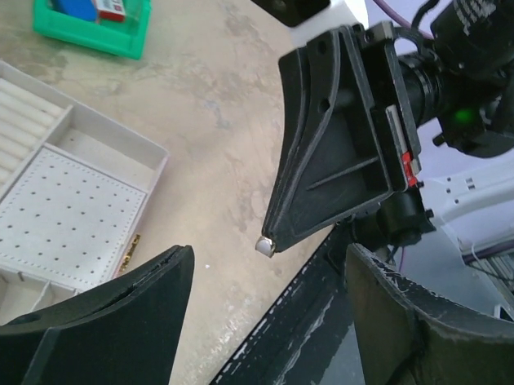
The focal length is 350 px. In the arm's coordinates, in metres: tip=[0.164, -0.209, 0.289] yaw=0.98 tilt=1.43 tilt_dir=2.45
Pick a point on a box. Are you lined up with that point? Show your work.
Box: pixel (56, 169)
Spot straight below the gripper: (113, 342)
Error right in the image ~ -0.096 m
Error up in the image ~ 0.122 m
Image right, in the arm's axes = (cos(yaw), sin(yaw)) = (cos(0.98), sin(0.98)) = (0.557, 0.830)
Image up, in the arm's axes = (-sin(yaw), cos(yaw)) = (-0.830, 0.557)
Move = error right * image right + error up * image up = -0.096 * (0.557, 0.830) + 0.122 * (-0.830, 0.557) = (-0.155, -0.012) m
Goal = tip + move = (0.164, -0.209) + (-0.155, -0.012) = (0.009, -0.221) m
Length of the move = sqrt((-0.155)**2 + (-0.012)**2) = 0.155 m
Lined up (within 0.02 m)? 0.155 >= 0.02, so no
